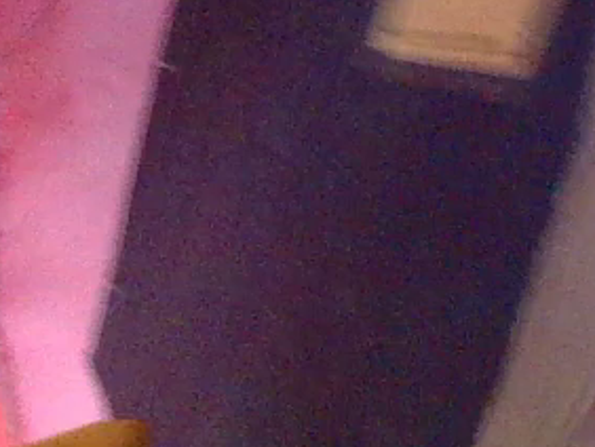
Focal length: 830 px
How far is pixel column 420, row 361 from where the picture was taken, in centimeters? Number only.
7.9

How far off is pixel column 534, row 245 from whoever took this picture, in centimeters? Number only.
7.0

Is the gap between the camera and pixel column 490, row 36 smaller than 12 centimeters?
yes

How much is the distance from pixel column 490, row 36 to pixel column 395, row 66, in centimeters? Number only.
1.1

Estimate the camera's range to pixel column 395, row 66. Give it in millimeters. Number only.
79

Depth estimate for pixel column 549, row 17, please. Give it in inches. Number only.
2.6

